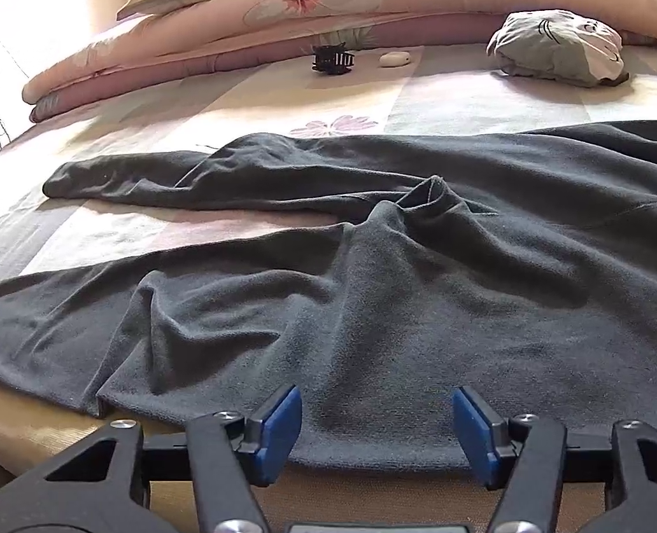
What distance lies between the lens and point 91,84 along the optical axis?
1.173 meters

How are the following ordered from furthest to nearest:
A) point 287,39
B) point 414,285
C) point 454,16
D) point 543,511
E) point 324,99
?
point 287,39, point 454,16, point 324,99, point 414,285, point 543,511

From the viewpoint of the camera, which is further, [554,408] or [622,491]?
[554,408]

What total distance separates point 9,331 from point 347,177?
33.2 centimetres

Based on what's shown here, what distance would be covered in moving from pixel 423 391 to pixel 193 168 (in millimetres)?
363

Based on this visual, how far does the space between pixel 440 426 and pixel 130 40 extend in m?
1.222

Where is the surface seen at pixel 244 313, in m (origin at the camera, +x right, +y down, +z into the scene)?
(-0.054, 0.029, 0.299)

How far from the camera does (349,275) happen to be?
307 mm

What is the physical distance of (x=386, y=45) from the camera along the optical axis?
2.959 feet

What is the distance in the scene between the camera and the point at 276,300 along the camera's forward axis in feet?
1.003

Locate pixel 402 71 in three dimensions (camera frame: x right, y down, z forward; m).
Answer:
(0.115, -0.324, 0.733)

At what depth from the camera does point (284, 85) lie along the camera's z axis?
784 mm

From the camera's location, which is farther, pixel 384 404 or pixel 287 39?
pixel 287 39

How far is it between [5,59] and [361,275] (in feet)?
7.235

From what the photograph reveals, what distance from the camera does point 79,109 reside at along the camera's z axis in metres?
1.192

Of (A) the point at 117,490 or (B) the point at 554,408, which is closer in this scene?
(A) the point at 117,490

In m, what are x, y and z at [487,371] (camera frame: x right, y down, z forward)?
(0.079, 0.052, 0.224)

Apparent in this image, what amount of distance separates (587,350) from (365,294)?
136mm

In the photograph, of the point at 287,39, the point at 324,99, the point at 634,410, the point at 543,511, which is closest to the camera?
the point at 543,511

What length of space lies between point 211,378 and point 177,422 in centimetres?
3.4

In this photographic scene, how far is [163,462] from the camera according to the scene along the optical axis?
8.7cm

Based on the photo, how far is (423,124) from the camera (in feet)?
1.688

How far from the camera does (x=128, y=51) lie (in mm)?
1076
